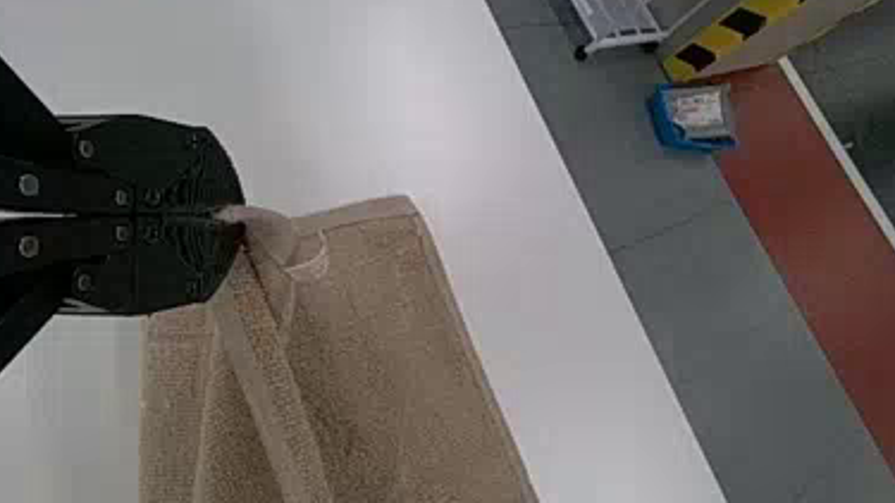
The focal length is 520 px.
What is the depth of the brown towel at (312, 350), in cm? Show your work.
Actual size: about 18.7 cm
Endpoints: (144, 350), (473, 350)
Apparent size = 473 - 144 = 329 px
Depth = focal length * actual size / apparent size = 520 * 18.7 / 329 = 29.6 cm
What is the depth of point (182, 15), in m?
0.34
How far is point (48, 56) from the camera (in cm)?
30.1
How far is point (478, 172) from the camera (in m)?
0.38
